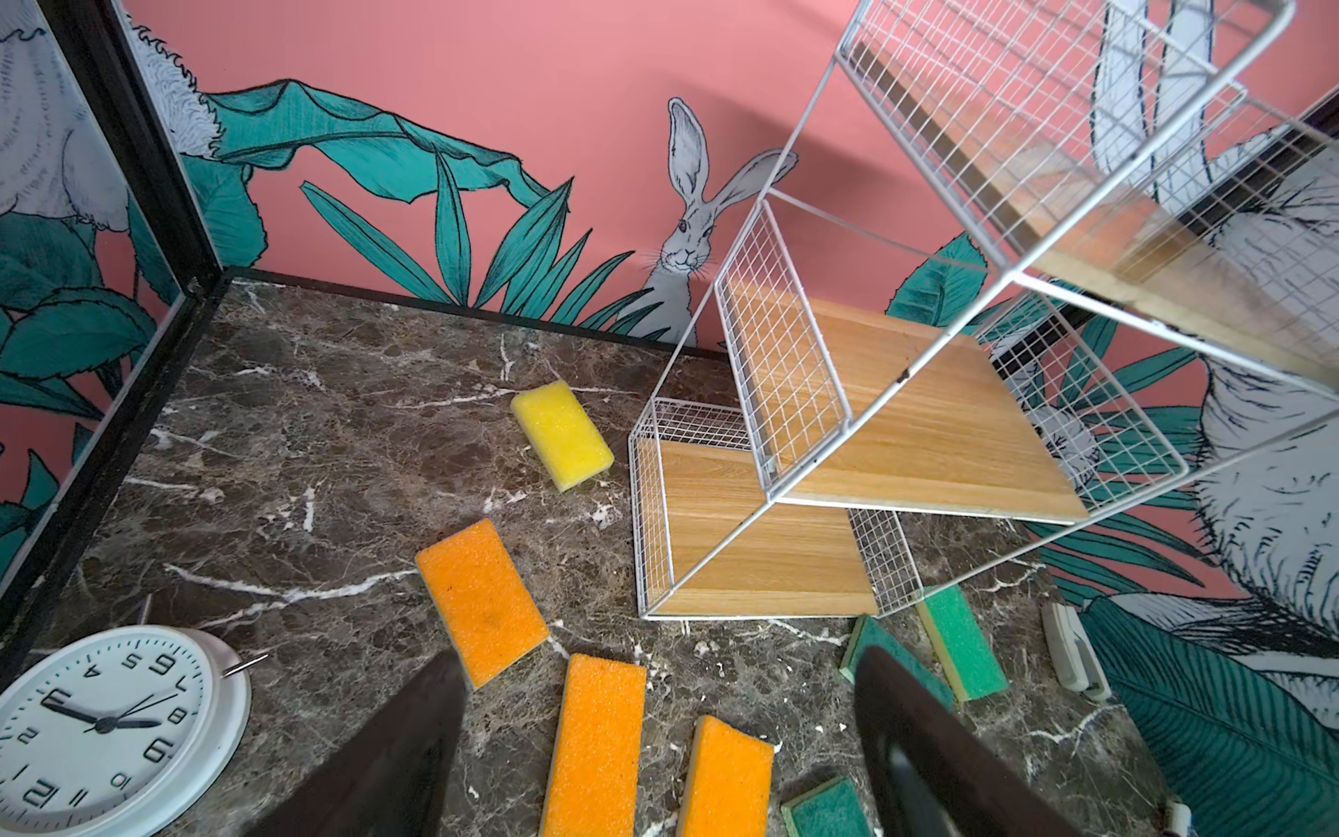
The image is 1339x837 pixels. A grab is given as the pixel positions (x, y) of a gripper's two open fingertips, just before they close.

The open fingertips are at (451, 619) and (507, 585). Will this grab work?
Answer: No

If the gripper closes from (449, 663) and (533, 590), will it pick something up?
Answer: Yes

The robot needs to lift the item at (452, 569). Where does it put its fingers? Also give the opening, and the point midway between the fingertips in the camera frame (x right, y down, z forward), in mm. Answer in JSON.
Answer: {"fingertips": [[428, 633], [526, 574]], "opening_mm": 89, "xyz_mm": [-157, 162, 417]}

